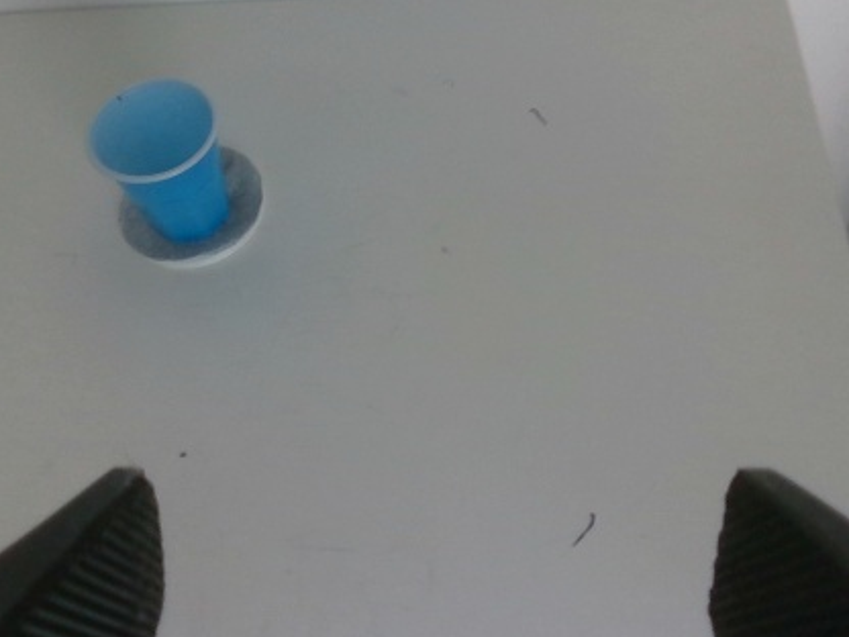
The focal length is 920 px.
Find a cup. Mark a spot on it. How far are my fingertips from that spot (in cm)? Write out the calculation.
Where the fingertips would meet: at (435, 539), depth ~ 11.9 cm
Cup: at (154, 139), depth ~ 51.0 cm
Ahead = object depth - fingertip depth = 51.0 - 11.9 = 39.1 cm
Right of the fingertips ~ -13.1 cm
Down from the fingertips ~ -11.5 cm
Total distance = sqrt(ahead**2 + right**2 + down**2) = sqrt(39.1**2 + (-13.1)**2 + (-11.5)**2) = 42.8 cm
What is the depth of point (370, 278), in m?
0.535
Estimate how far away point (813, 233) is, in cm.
52.0
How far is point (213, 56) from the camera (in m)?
0.641
